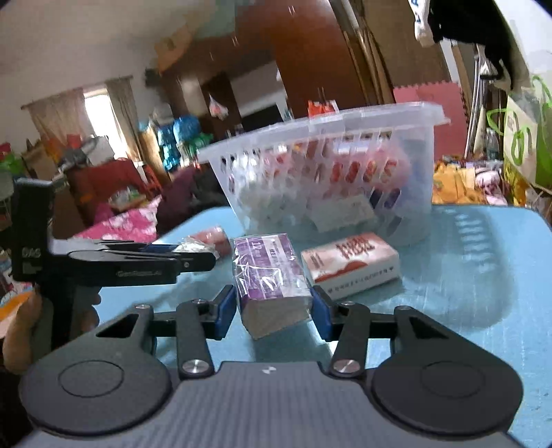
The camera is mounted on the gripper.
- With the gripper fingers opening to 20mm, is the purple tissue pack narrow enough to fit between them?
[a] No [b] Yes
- [a]
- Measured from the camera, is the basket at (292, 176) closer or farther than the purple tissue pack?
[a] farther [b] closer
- [a]
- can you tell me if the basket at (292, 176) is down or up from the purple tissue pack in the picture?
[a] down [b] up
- [b]
